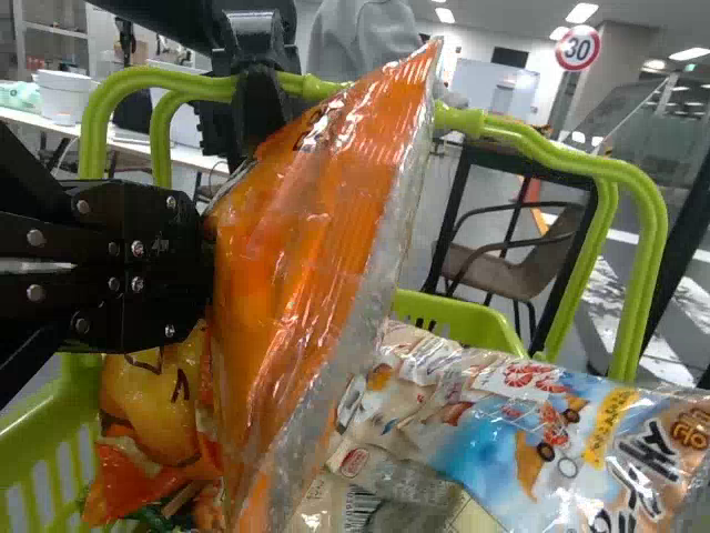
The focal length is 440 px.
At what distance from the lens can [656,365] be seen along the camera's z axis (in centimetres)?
214.3

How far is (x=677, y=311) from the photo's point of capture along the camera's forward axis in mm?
2876

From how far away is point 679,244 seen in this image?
1494 millimetres

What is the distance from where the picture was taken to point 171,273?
0.146 m

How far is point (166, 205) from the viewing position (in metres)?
0.141

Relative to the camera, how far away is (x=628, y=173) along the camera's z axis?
21.0cm

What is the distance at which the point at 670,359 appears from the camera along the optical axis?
87.62 inches

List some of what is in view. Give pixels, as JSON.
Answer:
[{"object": "chair", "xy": [505, 267]}]

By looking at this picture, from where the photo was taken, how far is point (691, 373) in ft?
6.936
